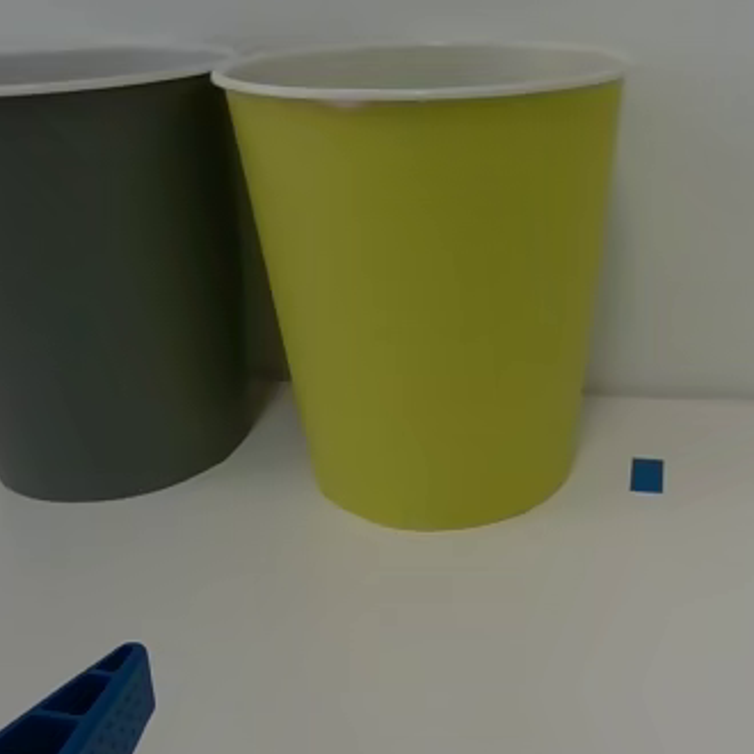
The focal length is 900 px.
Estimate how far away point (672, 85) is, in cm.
53.4
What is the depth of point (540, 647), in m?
0.404
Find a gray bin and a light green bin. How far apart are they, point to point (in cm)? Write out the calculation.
Gray bin: at (90, 311), depth ~ 45.4 cm
Light green bin: at (430, 311), depth ~ 41.8 cm
Difference across the image ~ 17.5 cm
Depth difference = 45.4 - 41.8 = 3.6 cm
Straight-line distance = sqrt(difference across the image**2 + depth difference**2) = sqrt(17.5**2 + 3.6**2) = 17.9 cm
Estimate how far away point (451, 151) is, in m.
0.375
